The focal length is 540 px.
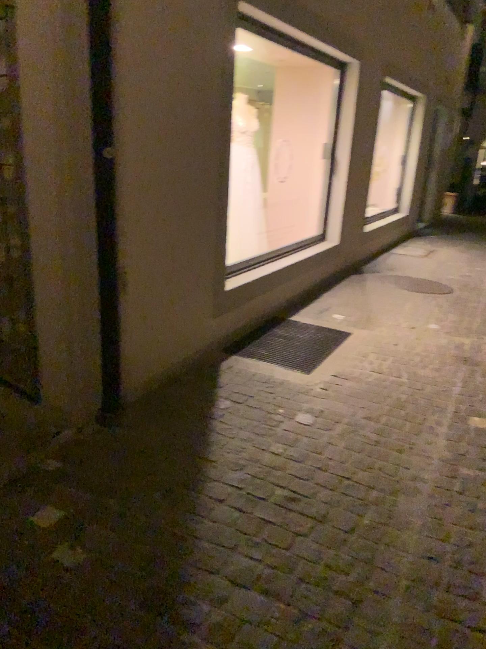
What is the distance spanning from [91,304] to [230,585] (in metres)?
1.27

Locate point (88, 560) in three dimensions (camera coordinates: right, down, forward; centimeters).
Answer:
(-50, 79, 175)

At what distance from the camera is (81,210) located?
221 centimetres

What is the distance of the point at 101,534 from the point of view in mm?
1866

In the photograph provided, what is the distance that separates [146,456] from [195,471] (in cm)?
24

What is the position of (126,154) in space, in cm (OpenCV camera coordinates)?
(-51, -72, 238)

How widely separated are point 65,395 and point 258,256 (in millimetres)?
1991

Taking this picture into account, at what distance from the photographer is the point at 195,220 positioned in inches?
117

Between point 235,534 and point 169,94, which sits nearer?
point 235,534

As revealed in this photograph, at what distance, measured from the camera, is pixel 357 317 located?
4375 millimetres

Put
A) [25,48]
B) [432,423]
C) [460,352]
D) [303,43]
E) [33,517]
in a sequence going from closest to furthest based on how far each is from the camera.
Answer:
[33,517] < [25,48] < [432,423] < [460,352] < [303,43]

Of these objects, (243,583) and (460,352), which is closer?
(243,583)

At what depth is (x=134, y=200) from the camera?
8.15 feet

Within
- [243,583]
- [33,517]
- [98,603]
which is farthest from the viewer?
[33,517]

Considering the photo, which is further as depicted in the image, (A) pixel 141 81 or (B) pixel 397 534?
(A) pixel 141 81

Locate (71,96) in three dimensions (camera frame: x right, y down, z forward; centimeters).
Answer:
(-67, -86, 211)

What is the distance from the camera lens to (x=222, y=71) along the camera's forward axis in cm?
295

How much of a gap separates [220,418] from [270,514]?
0.74m

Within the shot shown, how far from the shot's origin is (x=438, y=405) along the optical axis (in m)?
2.96

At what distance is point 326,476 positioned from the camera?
2.29 metres

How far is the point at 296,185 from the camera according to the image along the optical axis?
4629 mm

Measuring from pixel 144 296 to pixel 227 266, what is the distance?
908mm

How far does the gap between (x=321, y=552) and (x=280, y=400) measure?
1128mm
